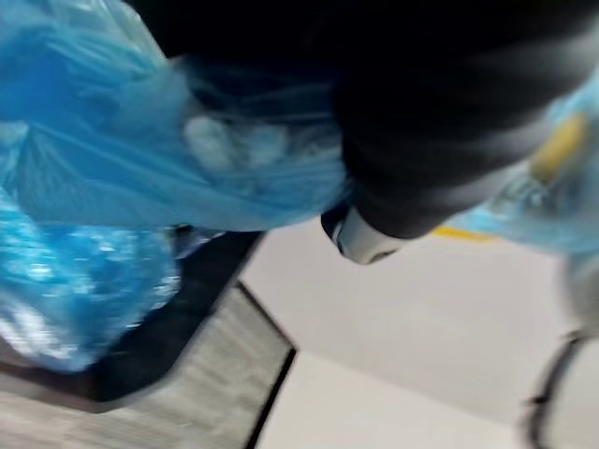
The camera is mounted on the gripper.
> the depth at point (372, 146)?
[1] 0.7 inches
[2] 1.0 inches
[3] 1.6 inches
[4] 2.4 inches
[4] 2.4 inches
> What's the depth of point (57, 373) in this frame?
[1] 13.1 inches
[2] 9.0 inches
[2] 9.0 inches
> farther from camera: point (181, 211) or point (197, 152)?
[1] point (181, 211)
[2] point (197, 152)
[1] point (181, 211)
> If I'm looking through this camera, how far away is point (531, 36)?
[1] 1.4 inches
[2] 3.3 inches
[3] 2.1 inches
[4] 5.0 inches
[1] 1.4 inches
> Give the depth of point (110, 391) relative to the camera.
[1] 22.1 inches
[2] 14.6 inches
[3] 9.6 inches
[3] 9.6 inches
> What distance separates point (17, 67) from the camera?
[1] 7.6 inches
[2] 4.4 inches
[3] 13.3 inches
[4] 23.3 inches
[2] 4.4 inches
